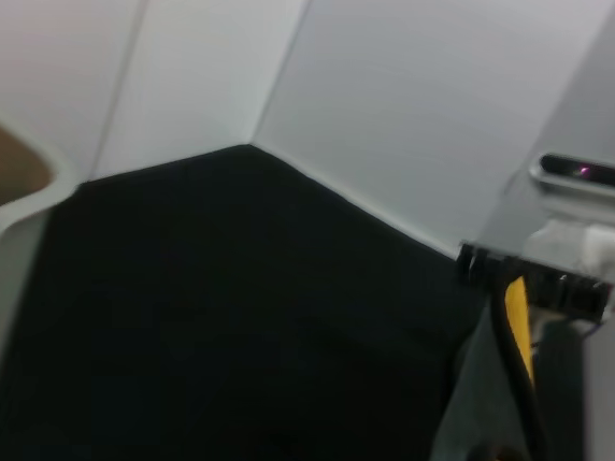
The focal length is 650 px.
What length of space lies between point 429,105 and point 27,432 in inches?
27.80

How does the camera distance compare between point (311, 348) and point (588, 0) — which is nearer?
point (311, 348)

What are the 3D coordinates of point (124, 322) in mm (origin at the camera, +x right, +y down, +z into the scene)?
(-156, 79, 557)

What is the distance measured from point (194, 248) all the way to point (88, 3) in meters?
0.27

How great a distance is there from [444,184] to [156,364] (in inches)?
22.66

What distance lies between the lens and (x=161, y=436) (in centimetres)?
46.8

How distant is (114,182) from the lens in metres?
0.77

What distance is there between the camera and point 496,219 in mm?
960

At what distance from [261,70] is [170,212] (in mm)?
312

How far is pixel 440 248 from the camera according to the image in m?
0.99

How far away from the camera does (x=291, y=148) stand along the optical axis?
1033mm

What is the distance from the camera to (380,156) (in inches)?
39.01

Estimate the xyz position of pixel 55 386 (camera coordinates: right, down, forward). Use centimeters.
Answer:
(-17.9, 11.1, 46.5)

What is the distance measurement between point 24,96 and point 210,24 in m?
0.27

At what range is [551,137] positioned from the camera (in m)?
0.91

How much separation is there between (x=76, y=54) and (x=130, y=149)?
181 mm

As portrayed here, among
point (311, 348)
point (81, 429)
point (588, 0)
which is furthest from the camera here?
point (588, 0)

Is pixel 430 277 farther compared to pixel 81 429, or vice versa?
pixel 430 277

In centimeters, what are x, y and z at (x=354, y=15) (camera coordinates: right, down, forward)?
(6.7, -31.0, 94.7)

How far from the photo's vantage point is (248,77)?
94.8 cm

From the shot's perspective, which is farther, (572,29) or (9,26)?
(572,29)

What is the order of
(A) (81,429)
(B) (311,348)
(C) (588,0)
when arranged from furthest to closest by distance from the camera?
(C) (588,0) > (B) (311,348) > (A) (81,429)

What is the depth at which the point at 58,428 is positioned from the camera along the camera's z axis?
437 millimetres
